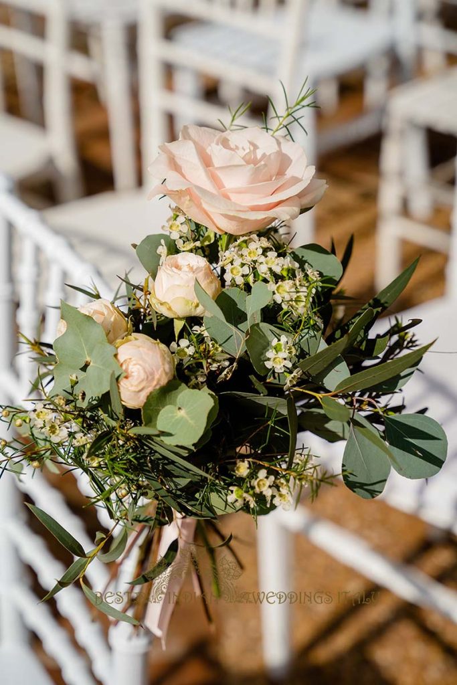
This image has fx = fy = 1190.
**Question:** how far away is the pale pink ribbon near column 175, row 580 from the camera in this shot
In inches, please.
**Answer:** approx. 30.6 in

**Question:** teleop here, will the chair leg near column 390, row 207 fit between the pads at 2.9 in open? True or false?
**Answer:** true

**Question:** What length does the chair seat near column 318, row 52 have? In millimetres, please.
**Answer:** approx. 386 mm

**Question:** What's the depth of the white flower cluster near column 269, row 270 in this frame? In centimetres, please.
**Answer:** approx. 69.9 cm

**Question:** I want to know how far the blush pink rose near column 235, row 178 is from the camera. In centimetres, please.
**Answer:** approx. 67.9 cm

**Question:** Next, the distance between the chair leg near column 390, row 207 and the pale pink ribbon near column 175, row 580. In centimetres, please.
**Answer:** approx. 138.0 cm

